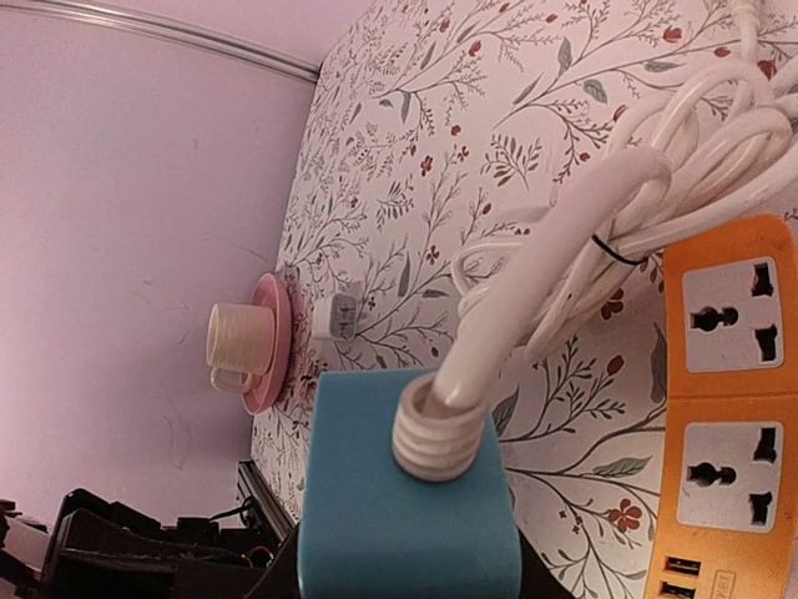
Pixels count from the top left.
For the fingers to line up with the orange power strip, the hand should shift 3.8 in right.
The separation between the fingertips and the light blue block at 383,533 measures 1.2 in.
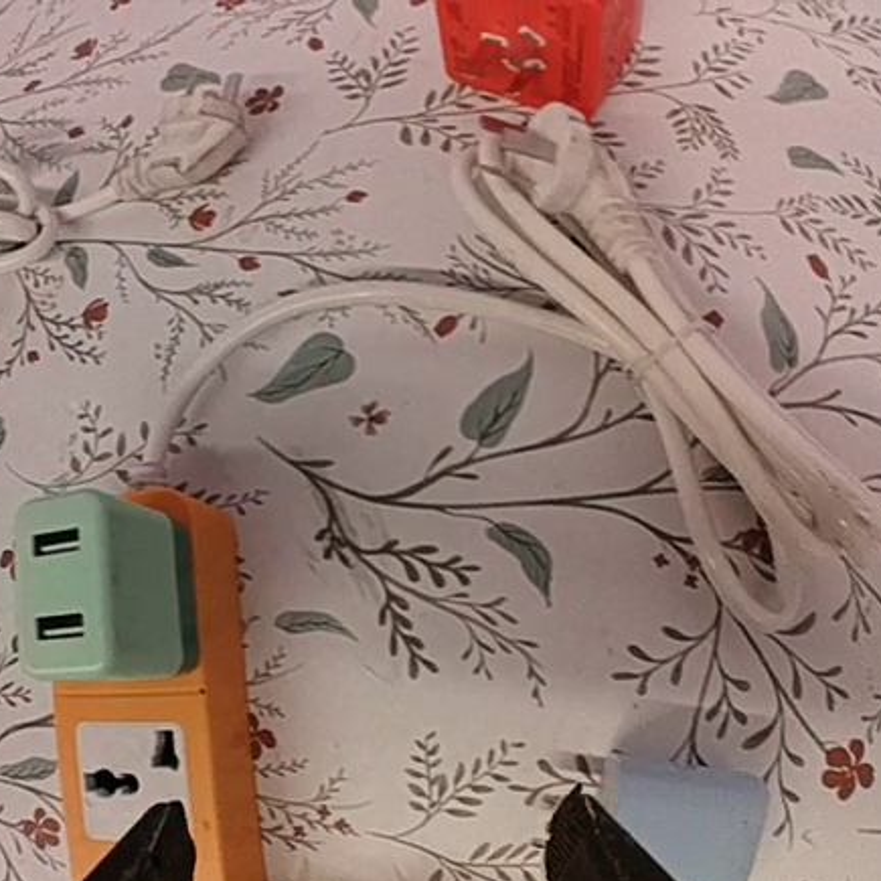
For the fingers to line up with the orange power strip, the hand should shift 1.6 in left.
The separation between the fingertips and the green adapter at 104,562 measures 3.0 in.
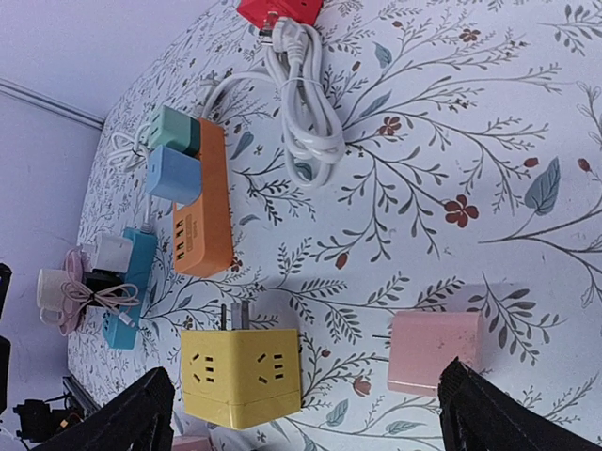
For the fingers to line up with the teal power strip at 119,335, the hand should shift 9.1 in left.
